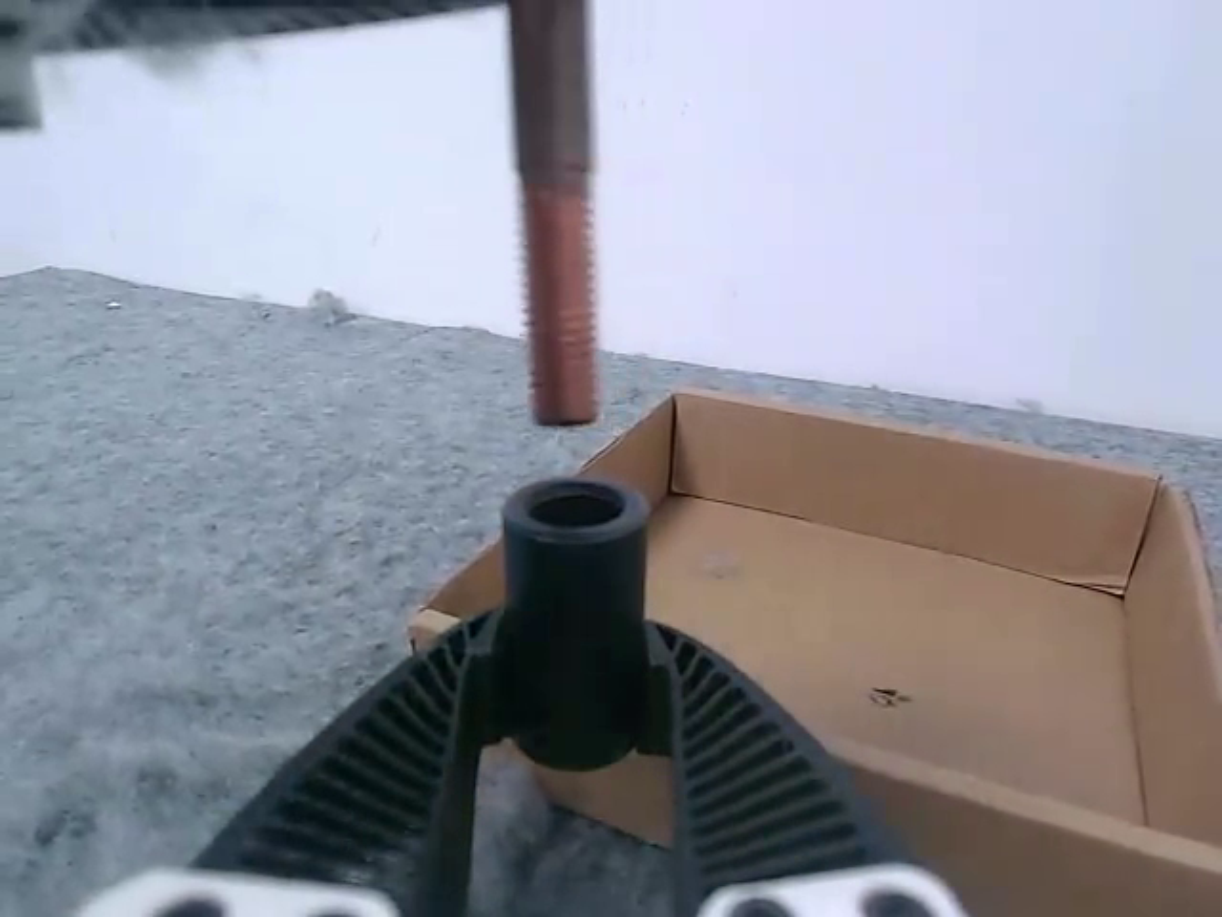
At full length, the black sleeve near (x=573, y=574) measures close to 0.04 meters.
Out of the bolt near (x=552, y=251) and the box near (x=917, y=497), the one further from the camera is the box.
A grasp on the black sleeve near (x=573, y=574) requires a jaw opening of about 0.02 meters.
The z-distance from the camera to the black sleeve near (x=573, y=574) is 0.11 meters.
